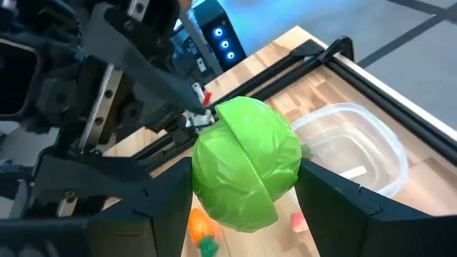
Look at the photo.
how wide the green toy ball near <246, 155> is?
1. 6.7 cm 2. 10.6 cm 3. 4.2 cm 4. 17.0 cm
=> 3.
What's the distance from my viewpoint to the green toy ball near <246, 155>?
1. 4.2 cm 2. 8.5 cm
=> 2.
